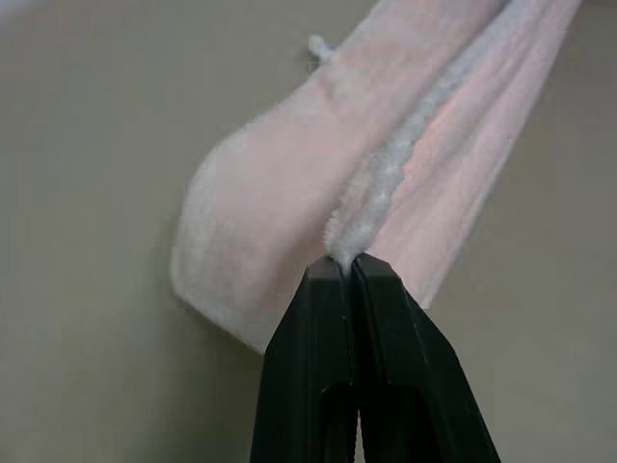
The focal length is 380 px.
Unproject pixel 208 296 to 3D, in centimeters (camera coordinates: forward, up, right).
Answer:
(17.4, -2.9, -4.5)

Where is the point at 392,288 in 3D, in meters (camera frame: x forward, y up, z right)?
(0.074, -0.011, 0.016)

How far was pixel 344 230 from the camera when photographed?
91mm

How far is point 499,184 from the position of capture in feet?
0.67

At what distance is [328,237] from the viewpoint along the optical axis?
0.301 ft

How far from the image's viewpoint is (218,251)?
175 millimetres

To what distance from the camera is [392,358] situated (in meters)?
0.06

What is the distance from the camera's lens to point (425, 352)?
6.3cm

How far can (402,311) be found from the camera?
0.07 m

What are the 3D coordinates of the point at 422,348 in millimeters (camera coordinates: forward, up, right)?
(63, -19, 19)

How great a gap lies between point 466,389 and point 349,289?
31 millimetres

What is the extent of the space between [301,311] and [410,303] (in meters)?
0.02

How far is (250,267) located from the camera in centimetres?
16.7

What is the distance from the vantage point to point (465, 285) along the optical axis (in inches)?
7.15
